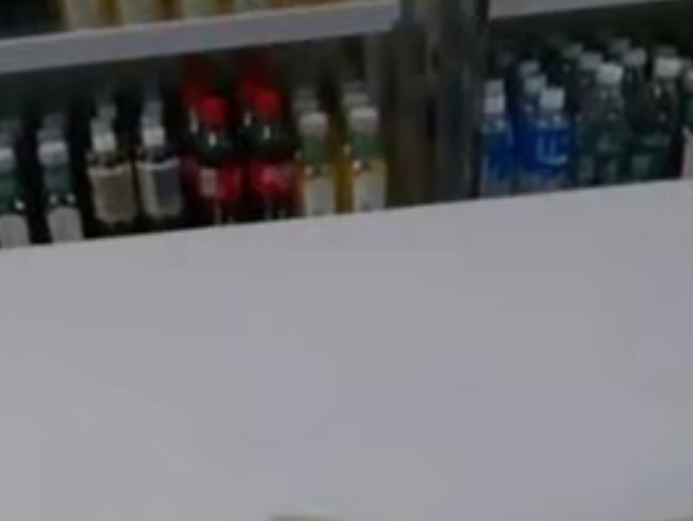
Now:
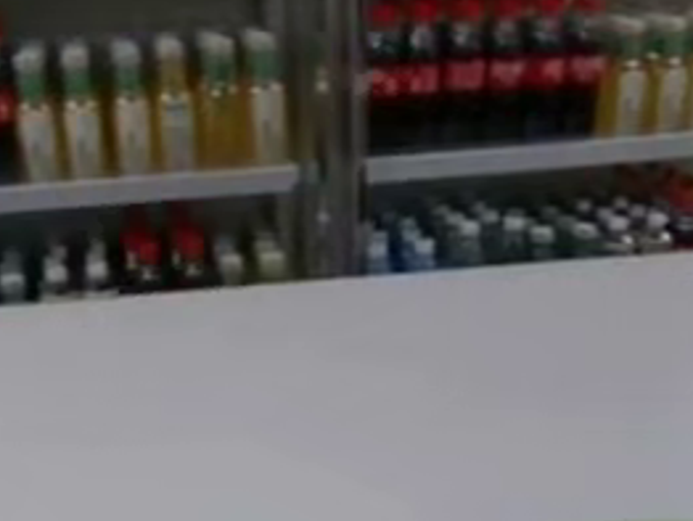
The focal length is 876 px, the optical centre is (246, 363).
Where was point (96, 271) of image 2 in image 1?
[152, 138]
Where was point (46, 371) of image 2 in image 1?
[63, 403]
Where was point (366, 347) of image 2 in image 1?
[605, 355]
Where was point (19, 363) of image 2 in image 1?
[21, 384]
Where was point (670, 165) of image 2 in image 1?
out of view
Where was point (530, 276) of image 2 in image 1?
out of view
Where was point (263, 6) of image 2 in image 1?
out of view
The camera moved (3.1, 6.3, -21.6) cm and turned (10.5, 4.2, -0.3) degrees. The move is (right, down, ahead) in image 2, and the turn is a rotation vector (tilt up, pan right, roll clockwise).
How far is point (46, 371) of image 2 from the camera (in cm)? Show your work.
Match in image 1: (63, 403)
Lens distortion: small
Without the rotation = (63, 403) rotated by (-10.5, -4.2, 0.3) degrees = (-12, 568)
Shift in y = 568 - 371 = 197 px
Pixels from centre = 568 - 363 = 205 px
Depth = (focal length · move down - pixels from centre · move ahead) / shift = (876 · 6.3 - 205 · (-21.6)) / 197 = (5518.8 - (-4428)) / 197 = 9946.8 / 197 = 50.5 cm
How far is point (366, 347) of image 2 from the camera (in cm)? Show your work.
Match in image 1: (605, 355)
Lens distortion: small
Without the rotation = (605, 355) rotated by (-10.5, -4.2, 0.3) degrees = (536, 517)
Shift in x = 536 - 366 = 170 px
Pixels from centre = 536 - 246 = 290 px
Depth = (focal length · move right - pixels from centre · move ahead) / shift = (876 · 3.1 - 290 · (-21.6)) / 170 = (2715.6 - (-6264)) / 170 = 8979.6 / 170 = 52.8 cm
